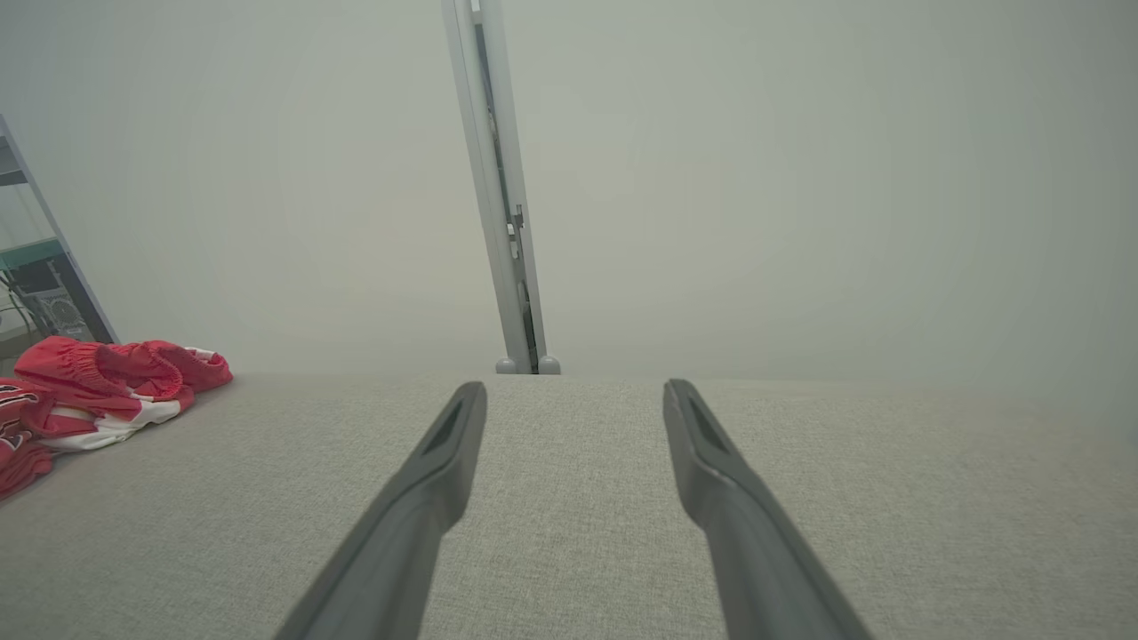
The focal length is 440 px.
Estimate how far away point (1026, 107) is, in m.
0.471
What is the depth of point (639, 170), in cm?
59.8
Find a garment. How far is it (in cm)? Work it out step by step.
Position in the image: (124, 385)
Endpoints: (120, 441), (124, 345)
Apparent size = √((124 − 120)² + (441 − 345)²) = 96 px
Physical size ≈ 9.1 cm
Depth = focal length × physical size ÷ apparent size = 440 × 9.1 ÷ 96 = 41.7 cm
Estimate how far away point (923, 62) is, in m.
0.479
